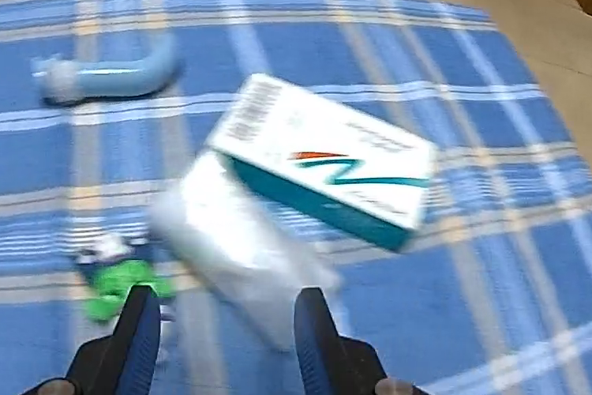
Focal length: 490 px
Q: Is the pale blue tube more or less of a hazard to an arm working on the right side of the view than to one on the left?
A: Less.
Q: Would the pale blue tube get closer to the centre if the camera's view shifted left?
A: Yes.
